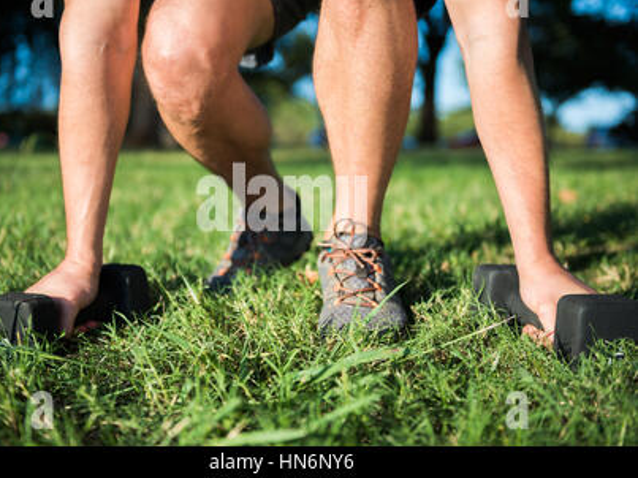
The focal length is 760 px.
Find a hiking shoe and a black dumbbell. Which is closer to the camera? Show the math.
Hiking shoe: pixel (358, 282), depth ≈ 93.4 cm
Black dumbbell: pixel (48, 312), depth ≈ 84.4 cm
Comparison: 84.4 < 93.4
Closer: black dumbbell
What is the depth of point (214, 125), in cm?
105.5
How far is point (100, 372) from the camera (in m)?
0.812
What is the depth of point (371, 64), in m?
0.947
